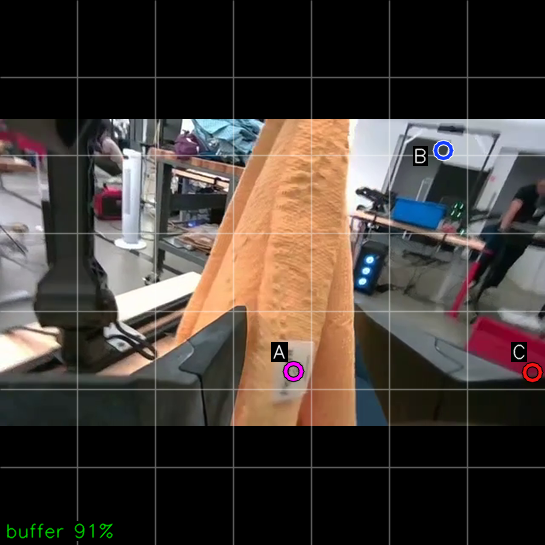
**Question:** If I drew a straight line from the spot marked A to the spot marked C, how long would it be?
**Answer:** 103.0 inches

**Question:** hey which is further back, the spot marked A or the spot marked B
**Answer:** The spot marked B

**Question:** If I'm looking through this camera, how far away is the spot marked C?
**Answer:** 74.7 inches

